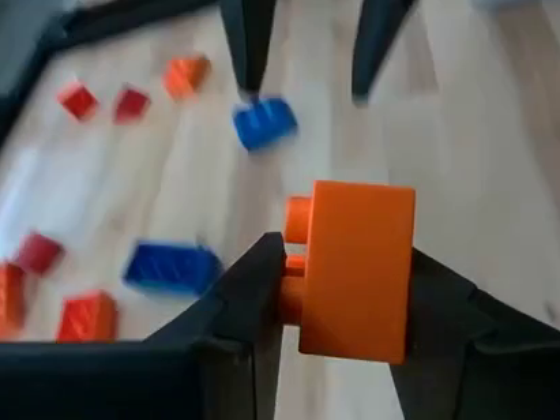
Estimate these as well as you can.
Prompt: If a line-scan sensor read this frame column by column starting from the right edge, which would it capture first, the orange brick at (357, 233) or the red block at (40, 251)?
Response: the orange brick

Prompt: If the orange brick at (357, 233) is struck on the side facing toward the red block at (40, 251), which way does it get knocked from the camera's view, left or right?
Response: right

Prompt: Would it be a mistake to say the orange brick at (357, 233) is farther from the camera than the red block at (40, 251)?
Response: yes

